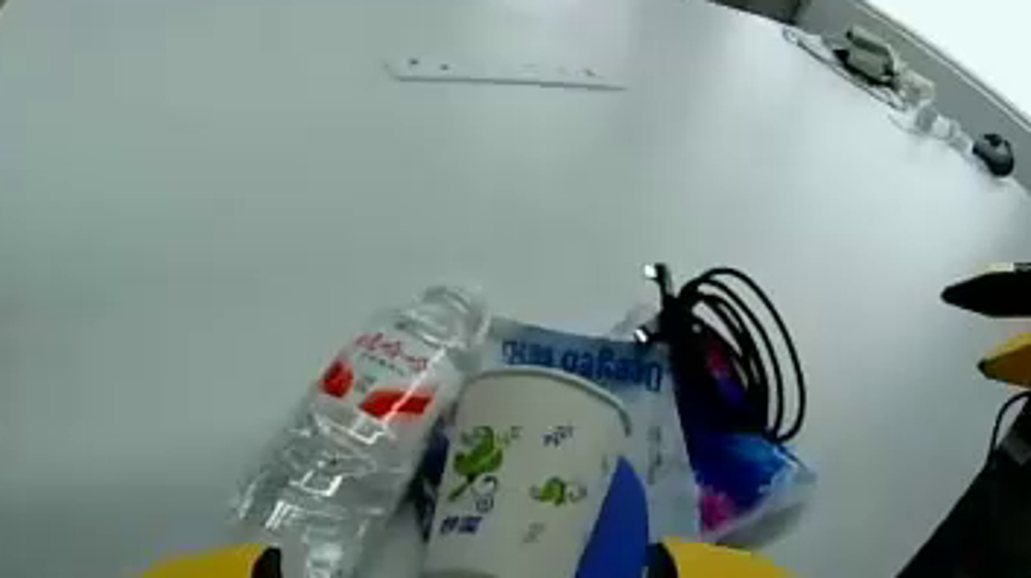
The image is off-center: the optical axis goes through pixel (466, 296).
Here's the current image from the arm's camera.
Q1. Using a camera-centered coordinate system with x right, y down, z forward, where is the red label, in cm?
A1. [-2.8, 4.5, 23.0]

